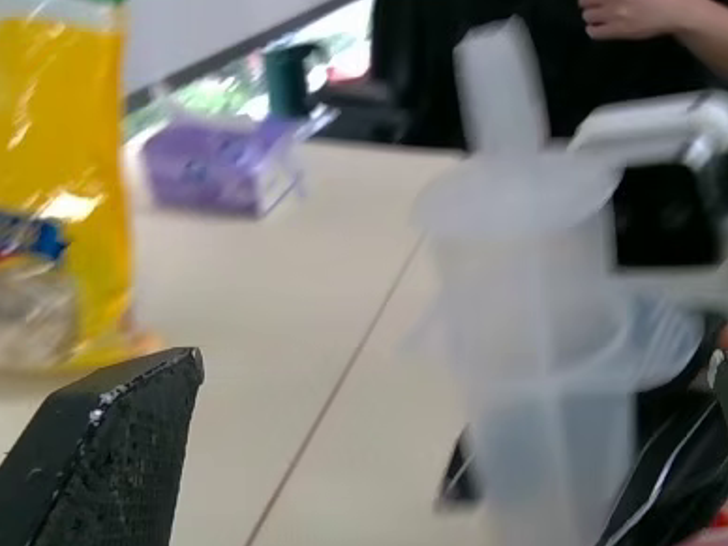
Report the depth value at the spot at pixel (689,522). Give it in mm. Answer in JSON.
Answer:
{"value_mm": 154}
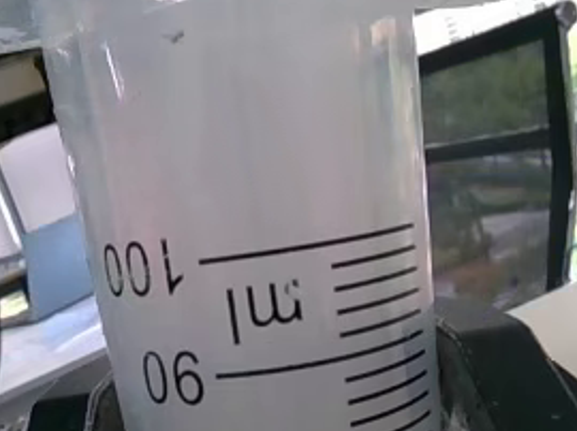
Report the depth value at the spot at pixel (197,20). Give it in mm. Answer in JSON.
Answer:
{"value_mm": 72}
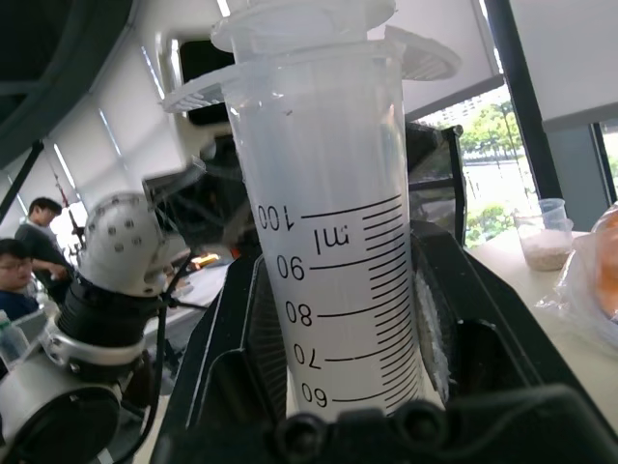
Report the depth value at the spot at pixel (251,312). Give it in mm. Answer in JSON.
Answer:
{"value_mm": 68}
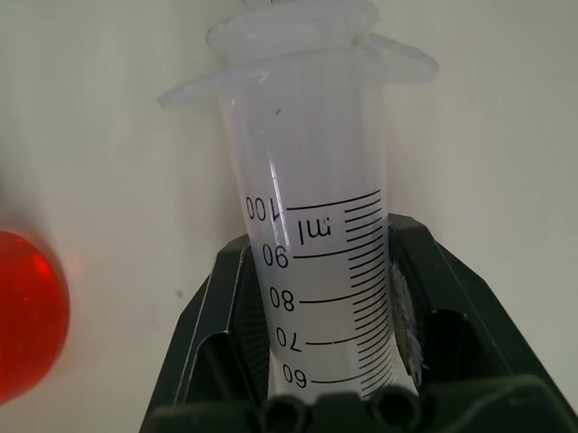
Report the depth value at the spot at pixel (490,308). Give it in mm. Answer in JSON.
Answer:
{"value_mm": 62}
